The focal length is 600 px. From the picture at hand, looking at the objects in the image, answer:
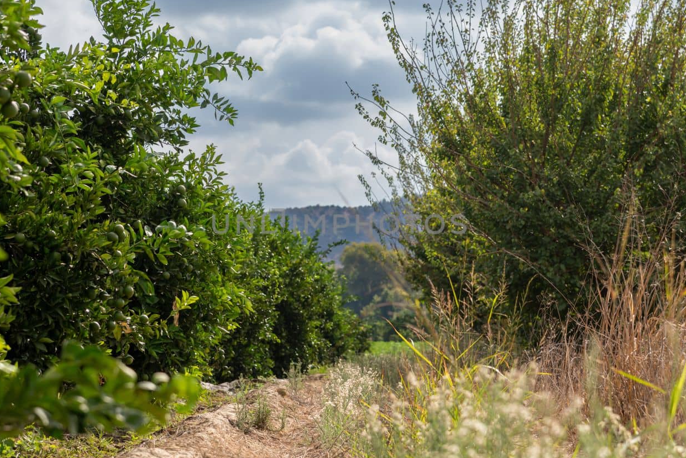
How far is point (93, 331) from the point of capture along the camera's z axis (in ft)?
11.4

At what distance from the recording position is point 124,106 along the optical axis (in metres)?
4.30

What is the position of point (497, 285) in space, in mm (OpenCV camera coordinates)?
(1926, 704, 7540)

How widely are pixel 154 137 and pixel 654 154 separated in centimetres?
592

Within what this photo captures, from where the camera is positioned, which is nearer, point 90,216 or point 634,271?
point 90,216

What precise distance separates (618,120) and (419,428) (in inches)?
208

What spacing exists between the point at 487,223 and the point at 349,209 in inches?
121

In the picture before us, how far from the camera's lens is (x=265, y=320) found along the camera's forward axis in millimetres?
8577

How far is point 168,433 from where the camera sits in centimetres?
414

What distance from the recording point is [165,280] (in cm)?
441

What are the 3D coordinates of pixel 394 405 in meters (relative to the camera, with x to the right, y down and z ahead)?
(0.25, 0.84, 2.90)

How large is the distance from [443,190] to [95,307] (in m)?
6.58

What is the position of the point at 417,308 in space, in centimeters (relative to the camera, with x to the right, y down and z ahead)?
(43, 46, 346)

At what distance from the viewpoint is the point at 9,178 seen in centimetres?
238

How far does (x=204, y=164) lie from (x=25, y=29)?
1.73m

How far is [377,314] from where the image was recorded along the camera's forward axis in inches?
1423

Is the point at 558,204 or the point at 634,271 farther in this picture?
the point at 558,204

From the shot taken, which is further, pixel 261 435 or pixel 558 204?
pixel 558 204

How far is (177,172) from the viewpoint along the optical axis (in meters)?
4.49

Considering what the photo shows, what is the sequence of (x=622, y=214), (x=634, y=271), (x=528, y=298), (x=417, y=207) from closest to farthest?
(x=634, y=271) < (x=622, y=214) < (x=528, y=298) < (x=417, y=207)

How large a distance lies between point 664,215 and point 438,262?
3533mm

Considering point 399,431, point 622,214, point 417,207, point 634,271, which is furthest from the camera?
point 417,207

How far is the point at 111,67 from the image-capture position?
4.29 m
